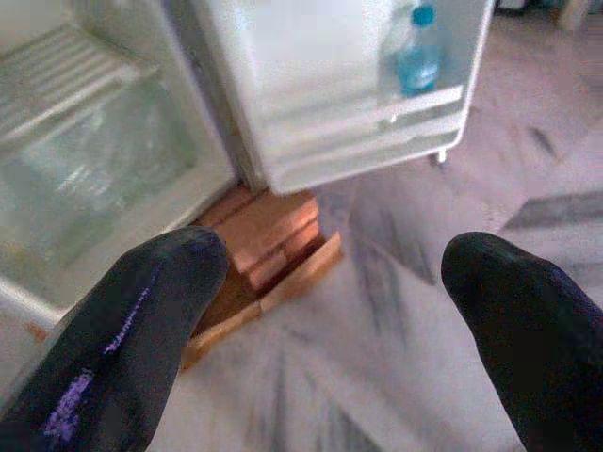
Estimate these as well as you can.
How far away from the viewer does the surface at (447, 142) sit?
(A) 31.1 centimeters
(B) 67.5 centimeters
-> B
Taking depth into account, what's the distance between the wooden board at (268, 254) and the surface at (447, 142)?
(A) 20.0 centimeters
(B) 41.9 centimeters
-> B
Seen from the camera, which is farther off, the bottle at (415, 53) or the wooden board at (268, 254)?
(A) the wooden board
(B) the bottle
-> A
